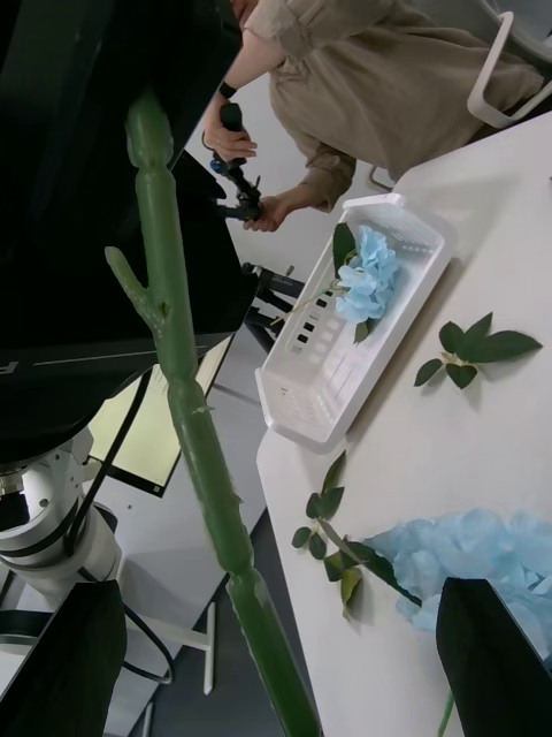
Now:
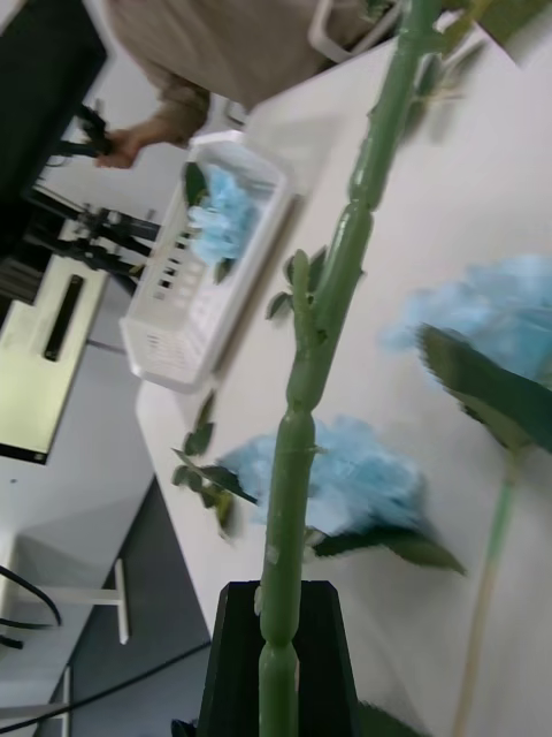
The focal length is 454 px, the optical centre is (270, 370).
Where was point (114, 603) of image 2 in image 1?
[202, 648]
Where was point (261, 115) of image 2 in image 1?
[413, 179]
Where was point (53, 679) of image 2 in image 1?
[136, 713]
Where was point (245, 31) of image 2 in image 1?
[401, 101]
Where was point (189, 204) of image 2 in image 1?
[336, 263]
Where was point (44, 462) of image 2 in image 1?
[160, 495]
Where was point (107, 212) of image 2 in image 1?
[252, 267]
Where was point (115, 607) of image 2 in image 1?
[203, 652]
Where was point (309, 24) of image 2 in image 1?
[470, 93]
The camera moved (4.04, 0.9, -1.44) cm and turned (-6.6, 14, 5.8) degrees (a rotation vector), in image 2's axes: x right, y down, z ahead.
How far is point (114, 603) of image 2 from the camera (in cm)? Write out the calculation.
Match in image 1: (202, 648)
Lens distortion: small
Corrected for the turn = (202, 648) rotated by (6.6, -14, -5.8) degrees = (117, 605)
Parallax in x = 117 - 114 = 3 px, too small to triangulate
Estimated depth ≈ 293.6 cm
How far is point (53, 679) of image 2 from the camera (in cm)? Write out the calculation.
Match in image 1: (136, 713)
Lens distortion: too large to triangulate
Estimated depth ≈ 349.1 cm
